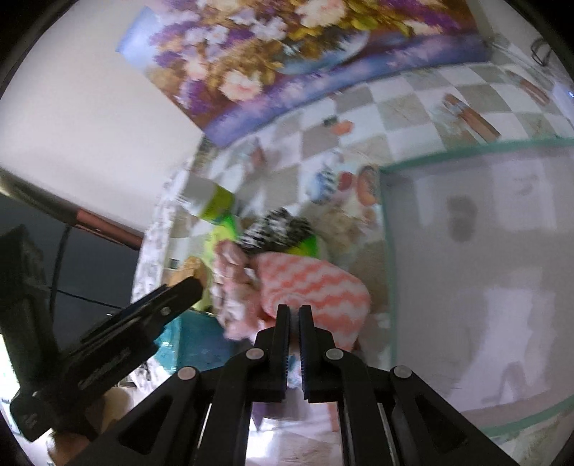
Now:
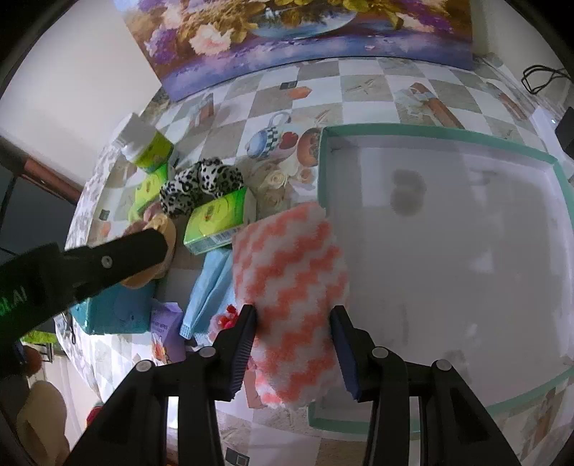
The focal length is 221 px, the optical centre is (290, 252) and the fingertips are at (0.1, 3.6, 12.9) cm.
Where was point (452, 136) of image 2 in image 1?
[494, 151]
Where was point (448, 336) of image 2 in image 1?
[508, 350]
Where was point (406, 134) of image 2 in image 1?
[453, 159]
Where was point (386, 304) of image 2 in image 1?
[453, 329]
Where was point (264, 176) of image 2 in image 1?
[330, 220]
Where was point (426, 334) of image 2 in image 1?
[488, 350]
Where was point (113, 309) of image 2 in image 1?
[200, 353]
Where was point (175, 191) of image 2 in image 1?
[251, 247]
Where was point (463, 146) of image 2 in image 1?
[505, 158]
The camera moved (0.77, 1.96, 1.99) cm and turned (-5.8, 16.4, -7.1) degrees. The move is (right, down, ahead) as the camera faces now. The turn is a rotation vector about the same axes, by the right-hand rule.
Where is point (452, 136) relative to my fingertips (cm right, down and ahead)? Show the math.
Match in image 1: (494, 151)
Lens distortion: too large to triangulate
Depth ≈ 13.9 cm
Right of the camera ≈ 14.7 cm
Down from the camera ≈ -10.5 cm
From the fingertips = (right, down, depth) - fingertips = (14.7, -10.5, 13.9) - (0.1, 3.6, 12.9) = (14.6, -14.1, 1.0) cm
If I closed now, would that point be between the fingertips? no
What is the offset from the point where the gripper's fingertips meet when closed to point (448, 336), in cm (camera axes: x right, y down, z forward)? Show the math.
Match in image 1: (508, 350)
Lens distortion: too large to triangulate
Depth ≈ 12.4 cm
Right of the camera ≈ 11.7 cm
Down from the camera ≈ 6.2 cm
From the fingertips = (right, down, depth) - fingertips = (11.7, 6.2, 12.4) - (0.1, 3.6, 12.9) = (11.6, 2.6, -0.5) cm
If I closed now, would that point be between the fingertips? no
